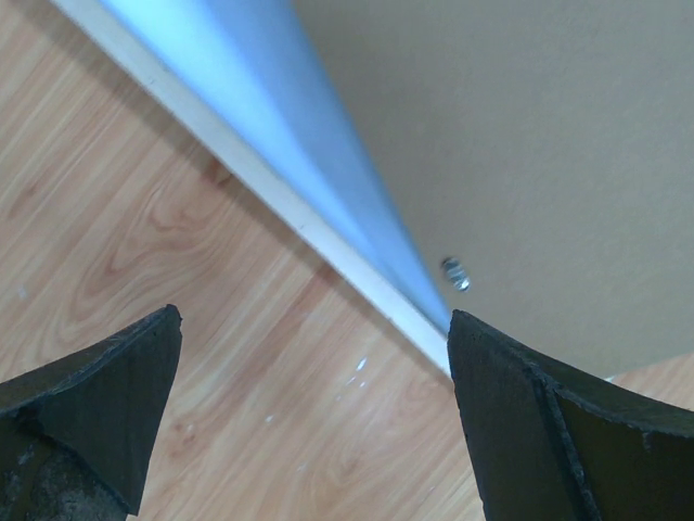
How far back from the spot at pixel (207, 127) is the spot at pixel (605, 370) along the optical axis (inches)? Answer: From the camera, the spot at pixel (605, 370) is more distant than the spot at pixel (207, 127) by 1.7 in.
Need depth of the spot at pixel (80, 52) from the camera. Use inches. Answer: The camera is separated from the spot at pixel (80, 52) by 10.7 in.
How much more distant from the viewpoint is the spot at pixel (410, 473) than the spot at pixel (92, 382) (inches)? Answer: Depth-wise, the spot at pixel (410, 473) exceeds the spot at pixel (92, 382) by 9.1 in.
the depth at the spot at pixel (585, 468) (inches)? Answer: Along the camera's viewing axis, the spot at pixel (585, 468) is 3.0 in out.
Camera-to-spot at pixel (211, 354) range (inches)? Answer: By my estimate, the spot at pixel (211, 354) is 11.6 in from the camera.
